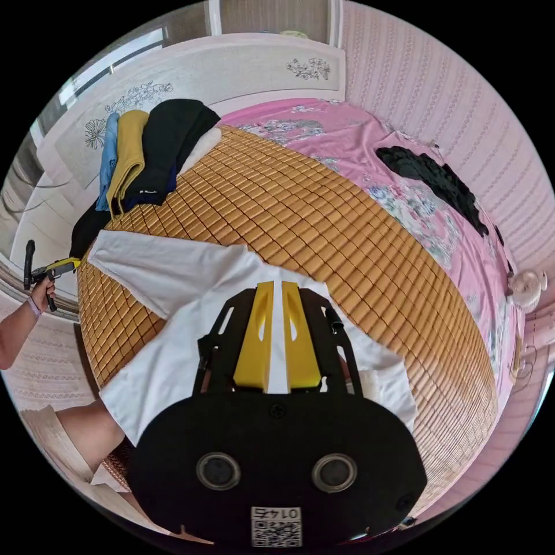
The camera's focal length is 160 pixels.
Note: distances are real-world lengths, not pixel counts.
The vector from pixel column 273, row 270 to pixel column 415, row 251 has a length of 35.6 cm.
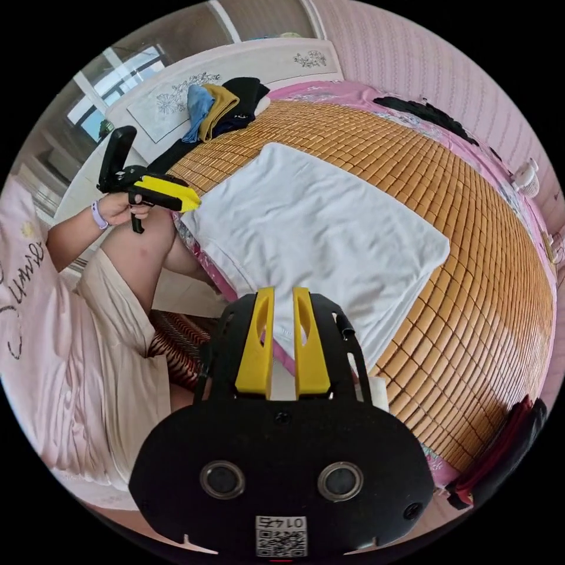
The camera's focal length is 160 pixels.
The vector from pixel column 317, row 236 to pixel column 417, row 344 has a length of 24.1 cm.
